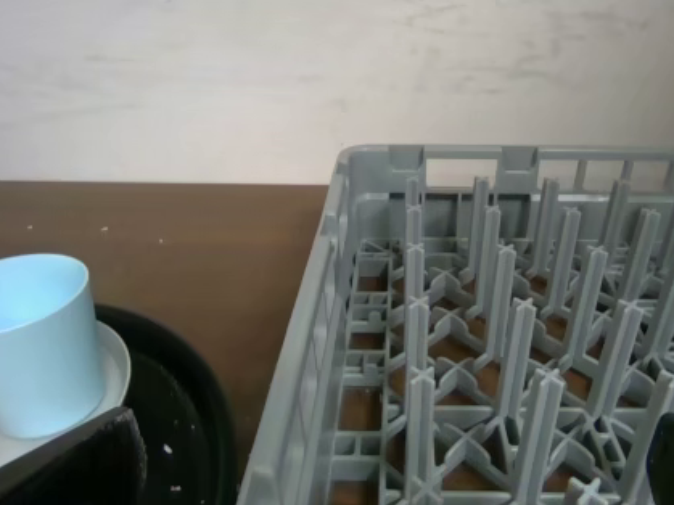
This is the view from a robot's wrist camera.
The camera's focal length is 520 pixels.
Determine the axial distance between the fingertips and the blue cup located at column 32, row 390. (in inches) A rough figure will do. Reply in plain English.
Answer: Around 6 in to go.
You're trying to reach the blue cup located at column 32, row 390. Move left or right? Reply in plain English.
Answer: Left.
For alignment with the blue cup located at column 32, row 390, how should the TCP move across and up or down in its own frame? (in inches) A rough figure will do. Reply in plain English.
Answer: Move the gripper 7 in to the left and 4 in down.
